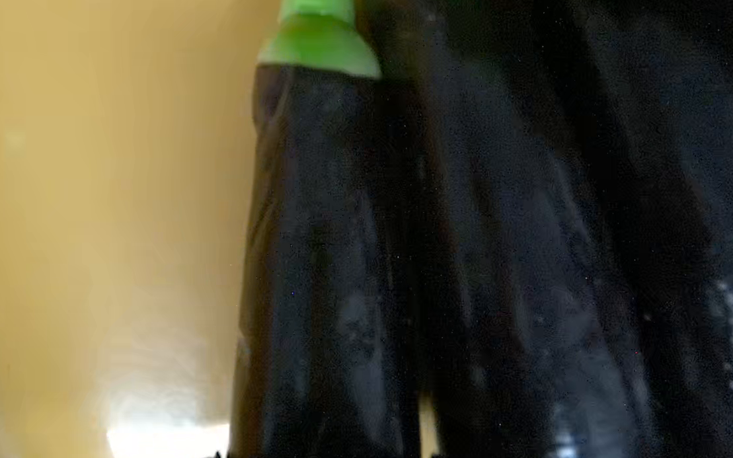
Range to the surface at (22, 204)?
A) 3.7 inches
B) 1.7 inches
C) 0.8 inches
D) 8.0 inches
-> A)
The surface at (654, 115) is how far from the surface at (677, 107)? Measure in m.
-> 0.003 metres
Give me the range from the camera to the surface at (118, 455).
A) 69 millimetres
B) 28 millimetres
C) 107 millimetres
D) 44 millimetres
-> C)
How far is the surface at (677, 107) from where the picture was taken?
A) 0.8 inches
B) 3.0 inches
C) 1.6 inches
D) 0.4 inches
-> B)
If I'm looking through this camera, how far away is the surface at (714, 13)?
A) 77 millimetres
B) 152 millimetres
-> A)
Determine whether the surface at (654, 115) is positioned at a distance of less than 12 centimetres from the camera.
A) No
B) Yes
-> B)
